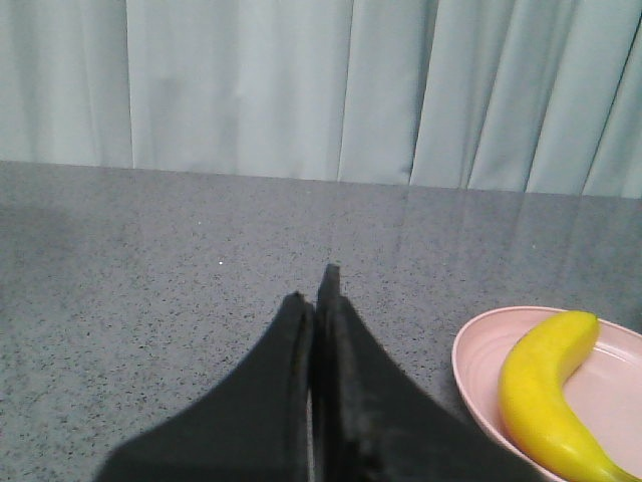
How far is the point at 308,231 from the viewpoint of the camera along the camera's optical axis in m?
0.62

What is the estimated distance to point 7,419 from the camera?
0.33 meters

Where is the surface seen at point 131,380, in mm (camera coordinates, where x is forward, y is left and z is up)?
(365, 140, -119)

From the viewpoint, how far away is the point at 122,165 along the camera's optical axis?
78.5cm

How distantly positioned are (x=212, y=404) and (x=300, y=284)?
43.2 cm

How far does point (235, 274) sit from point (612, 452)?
0.35 meters

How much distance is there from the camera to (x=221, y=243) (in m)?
0.57

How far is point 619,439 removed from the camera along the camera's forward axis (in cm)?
34.0

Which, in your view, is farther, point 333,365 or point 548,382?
point 548,382

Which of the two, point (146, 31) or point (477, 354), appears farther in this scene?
point (146, 31)

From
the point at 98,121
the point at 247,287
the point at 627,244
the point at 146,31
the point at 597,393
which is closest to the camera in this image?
the point at 597,393

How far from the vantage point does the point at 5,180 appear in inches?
27.57

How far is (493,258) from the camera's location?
585mm

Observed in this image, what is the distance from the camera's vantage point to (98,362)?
1.248 feet

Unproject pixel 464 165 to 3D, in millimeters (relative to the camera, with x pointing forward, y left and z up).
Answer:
(797, -231, 86)

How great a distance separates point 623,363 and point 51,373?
0.45 metres

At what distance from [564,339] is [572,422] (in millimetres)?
91
